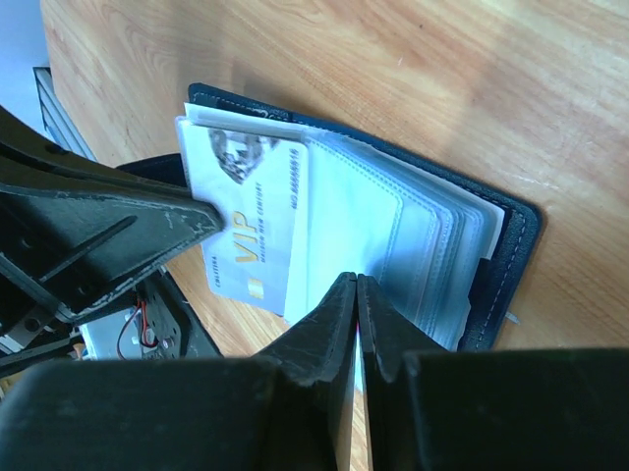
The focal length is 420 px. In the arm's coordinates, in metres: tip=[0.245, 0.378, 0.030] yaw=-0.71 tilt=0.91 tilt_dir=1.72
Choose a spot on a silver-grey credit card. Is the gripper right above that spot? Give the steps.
Silver-grey credit card: at (247, 231)
Going straight down, the gripper lands at: (384, 267)
Gap right in the image ≈ -0.057 m
Gap up in the image ≈ 0.009 m
Image right, in the arm's axes = (cos(yaw), sin(yaw)) = (cos(-0.71), sin(-0.71)) = (0.758, -0.652)
Image up, in the arm's axes = (-sin(yaw), cos(yaw)) = (0.652, 0.758)
Move = gap right × image right + gap up × image up = -0.057 × (0.758, -0.652) + 0.009 × (0.652, 0.758) = (-0.037, 0.044) m
Target = tip + move = (0.245, 0.378) + (-0.037, 0.044) = (0.208, 0.422) m
Distance to move = √((-0.037)² + 0.044²) = 0.057 m
Lined up (within 0.02 m)? 0.057 ≥ 0.02, so no
